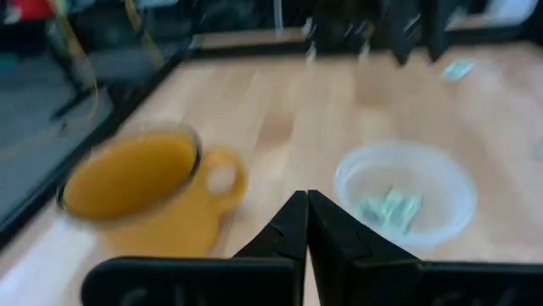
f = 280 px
**Question:** between point [160, 228] and point [2, 167] which is further from camera
**Answer:** point [2, 167]

**Question:** between point [47, 249] and point [501, 116] which is further from camera
**Answer:** point [501, 116]

**Question:** between point [306, 140] and point [98, 56] which is further from camera
**Answer:** point [98, 56]

